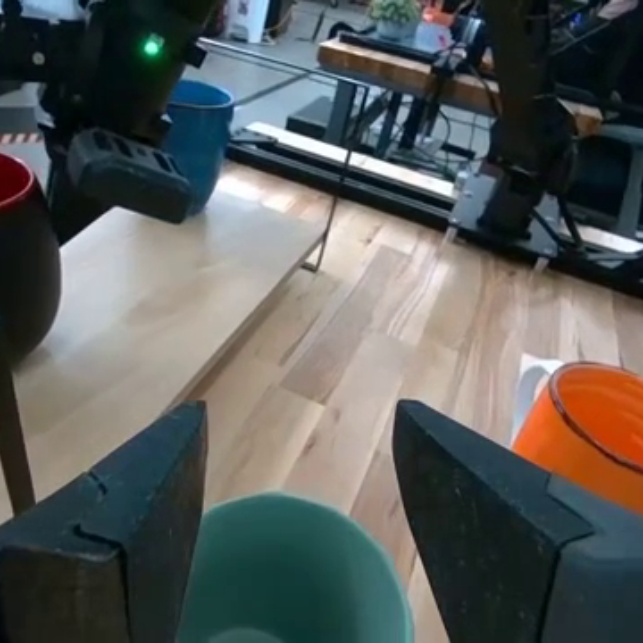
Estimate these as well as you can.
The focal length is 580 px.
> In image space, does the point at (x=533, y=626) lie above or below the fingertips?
below
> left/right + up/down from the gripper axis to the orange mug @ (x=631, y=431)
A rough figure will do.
21 centimetres right, 12 centimetres down
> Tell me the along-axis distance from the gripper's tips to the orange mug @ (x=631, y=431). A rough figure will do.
20 centimetres
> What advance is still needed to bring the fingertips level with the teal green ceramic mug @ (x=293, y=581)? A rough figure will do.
9 centimetres
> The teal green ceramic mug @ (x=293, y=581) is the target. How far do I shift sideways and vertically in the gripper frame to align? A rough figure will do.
1 centimetre right, 13 centimetres down
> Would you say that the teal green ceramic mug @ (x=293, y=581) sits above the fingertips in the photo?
no
